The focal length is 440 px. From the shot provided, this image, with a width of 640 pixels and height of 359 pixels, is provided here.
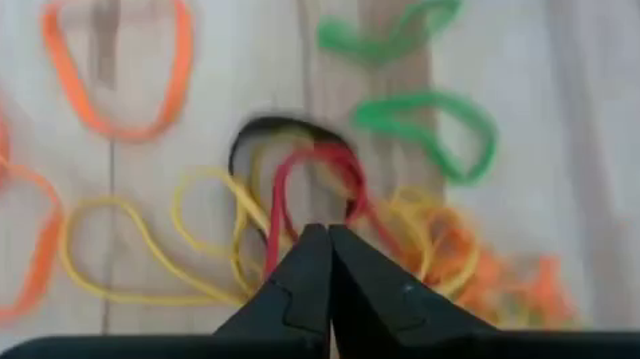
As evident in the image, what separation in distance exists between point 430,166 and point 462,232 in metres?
0.030

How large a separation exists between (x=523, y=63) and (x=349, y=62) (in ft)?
0.298

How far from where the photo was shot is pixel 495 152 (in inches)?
7.93

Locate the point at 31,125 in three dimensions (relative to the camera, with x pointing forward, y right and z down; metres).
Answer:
(0.146, -0.102, -0.019)

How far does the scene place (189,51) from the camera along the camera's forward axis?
168 mm

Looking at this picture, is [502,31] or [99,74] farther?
[502,31]

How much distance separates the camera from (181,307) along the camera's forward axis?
15.0cm

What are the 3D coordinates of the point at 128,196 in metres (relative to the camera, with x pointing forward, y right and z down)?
(0.151, -0.069, 0.006)

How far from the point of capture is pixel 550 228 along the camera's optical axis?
0.201 m

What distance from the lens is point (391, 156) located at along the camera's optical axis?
185 mm

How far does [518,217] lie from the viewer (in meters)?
0.198

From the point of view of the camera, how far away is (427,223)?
18.1 cm

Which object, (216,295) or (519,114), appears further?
(519,114)

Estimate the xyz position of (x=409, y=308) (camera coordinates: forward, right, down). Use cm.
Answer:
(6.7, 1.3, 1.9)

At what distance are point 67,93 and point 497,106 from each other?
0.599ft

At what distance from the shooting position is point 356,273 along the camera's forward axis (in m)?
0.079

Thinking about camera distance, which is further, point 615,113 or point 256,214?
point 615,113

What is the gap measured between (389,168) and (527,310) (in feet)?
0.271

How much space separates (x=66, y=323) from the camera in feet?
0.453

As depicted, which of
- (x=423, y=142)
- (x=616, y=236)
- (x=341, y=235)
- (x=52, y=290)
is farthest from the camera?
(x=616, y=236)

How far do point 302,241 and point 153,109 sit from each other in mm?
98

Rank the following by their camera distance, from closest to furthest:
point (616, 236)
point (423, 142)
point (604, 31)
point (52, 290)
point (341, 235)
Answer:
point (341, 235), point (52, 290), point (423, 142), point (616, 236), point (604, 31)
